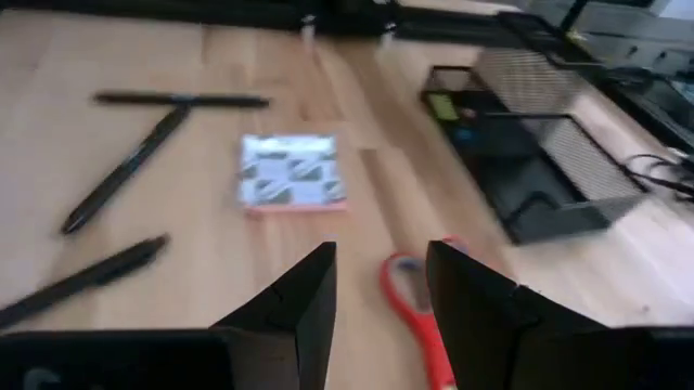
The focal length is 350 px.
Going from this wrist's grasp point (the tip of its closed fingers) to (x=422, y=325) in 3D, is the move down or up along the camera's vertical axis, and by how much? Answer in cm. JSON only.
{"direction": "down", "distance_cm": 5.9}

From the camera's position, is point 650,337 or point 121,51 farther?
point 121,51

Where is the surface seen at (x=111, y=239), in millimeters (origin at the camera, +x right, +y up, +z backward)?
(-148, -27, -212)

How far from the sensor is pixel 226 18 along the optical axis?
0.405m

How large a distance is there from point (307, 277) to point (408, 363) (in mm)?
150

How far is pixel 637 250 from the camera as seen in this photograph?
0.987 feet

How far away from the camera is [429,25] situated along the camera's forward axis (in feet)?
1.646

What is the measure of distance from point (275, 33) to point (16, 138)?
0.278m

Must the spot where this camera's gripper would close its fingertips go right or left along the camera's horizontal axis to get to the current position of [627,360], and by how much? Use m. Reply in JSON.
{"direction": "right", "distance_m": 0.019}

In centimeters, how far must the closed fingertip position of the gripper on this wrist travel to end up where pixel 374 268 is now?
13.1

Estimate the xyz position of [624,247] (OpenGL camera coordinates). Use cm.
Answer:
(23.4, -4.5, -30.1)

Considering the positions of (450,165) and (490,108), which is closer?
(450,165)

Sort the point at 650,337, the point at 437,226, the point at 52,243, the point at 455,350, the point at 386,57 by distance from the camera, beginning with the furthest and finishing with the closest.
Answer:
the point at 386,57, the point at 437,226, the point at 52,243, the point at 455,350, the point at 650,337

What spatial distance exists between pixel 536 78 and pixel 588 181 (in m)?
0.110

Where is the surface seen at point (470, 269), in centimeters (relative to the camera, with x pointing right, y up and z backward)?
(2.7, -1.7, -8.2)

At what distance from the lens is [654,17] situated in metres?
3.980

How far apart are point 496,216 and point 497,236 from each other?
0.022 m

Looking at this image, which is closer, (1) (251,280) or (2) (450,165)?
(1) (251,280)

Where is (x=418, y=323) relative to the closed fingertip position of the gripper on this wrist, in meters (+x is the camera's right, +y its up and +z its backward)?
(0.028, -0.058, -0.100)

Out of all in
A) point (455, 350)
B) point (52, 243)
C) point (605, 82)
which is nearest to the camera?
point (455, 350)

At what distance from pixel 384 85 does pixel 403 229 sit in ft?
0.657

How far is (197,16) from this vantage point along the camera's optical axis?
1.302 feet

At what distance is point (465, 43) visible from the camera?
0.518 metres

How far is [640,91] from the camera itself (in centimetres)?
49.2

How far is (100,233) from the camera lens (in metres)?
0.213

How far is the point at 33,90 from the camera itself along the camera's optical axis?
28.1 cm

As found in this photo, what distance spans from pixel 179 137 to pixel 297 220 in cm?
12.3
